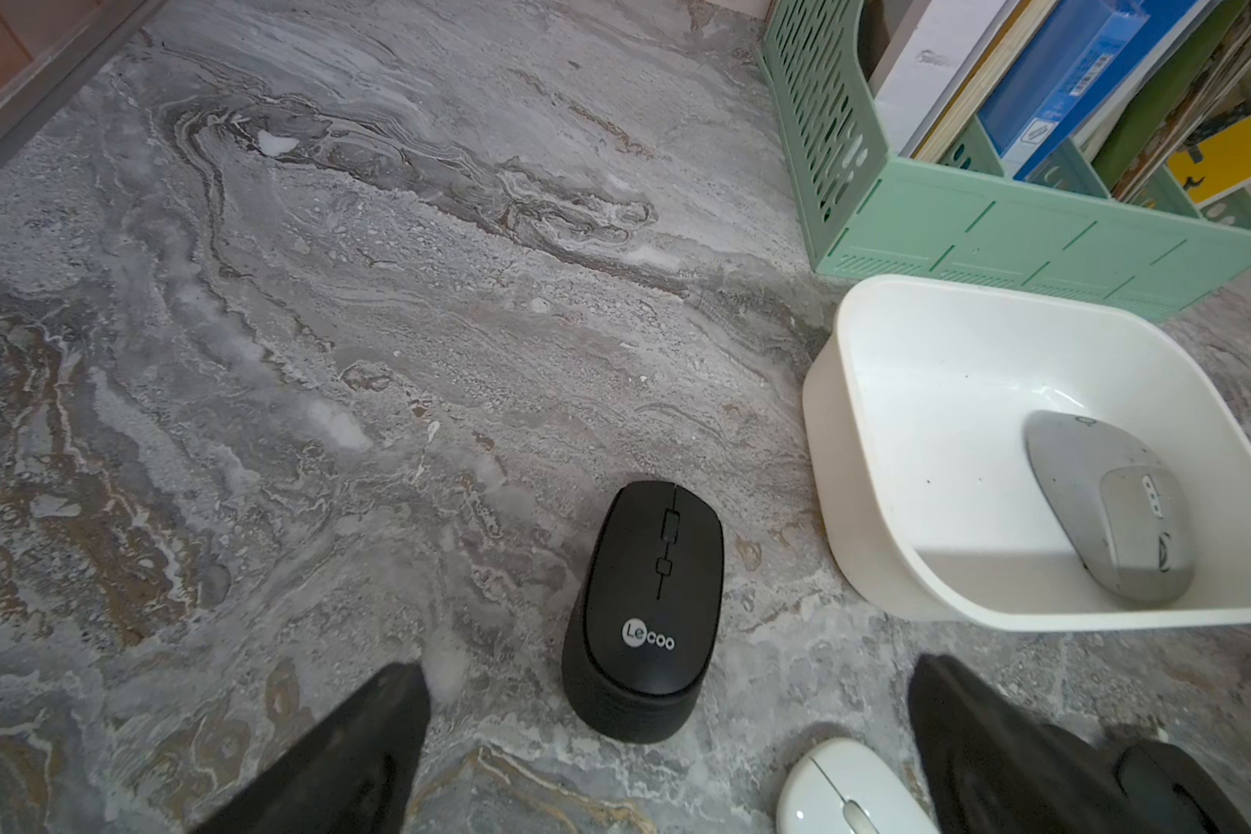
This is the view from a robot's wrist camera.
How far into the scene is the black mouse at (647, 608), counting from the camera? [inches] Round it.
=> 8 inches.
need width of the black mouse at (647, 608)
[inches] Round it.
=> 2 inches.
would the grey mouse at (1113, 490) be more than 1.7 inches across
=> Yes.
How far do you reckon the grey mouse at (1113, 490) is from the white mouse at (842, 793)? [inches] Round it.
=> 8 inches.
